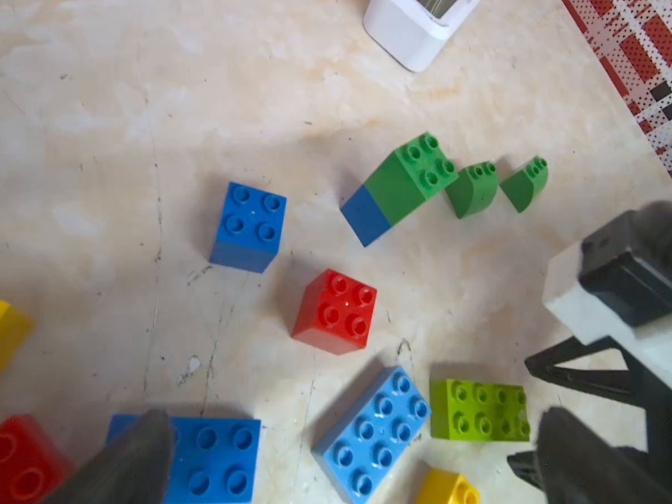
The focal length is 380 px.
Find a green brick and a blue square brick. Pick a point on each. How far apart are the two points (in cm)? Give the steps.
Green brick: pixel (477, 412), depth ~ 23.5 cm
Blue square brick: pixel (252, 216), depth ~ 19.8 cm
Gap across the image ~ 17.3 cm
Depth gap = 23.5 - 19.8 = 3.7 cm
Distance = sqrt(gap across the image**2 + depth gap**2) = sqrt(17.3**2 + 3.7**2) = 17.7 cm
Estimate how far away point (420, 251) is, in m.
0.29
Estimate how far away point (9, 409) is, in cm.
16.2
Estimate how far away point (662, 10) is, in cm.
51.4
